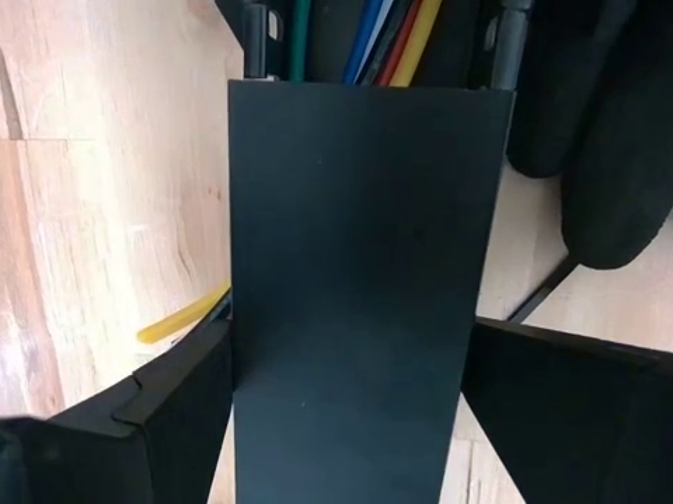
depth reading for the flat black lid at pixel (363, 252): 0.09 m.
measured depth of point (55, 154): 0.14 m.
point (619, 310) distance from viewpoint: 0.14 m.
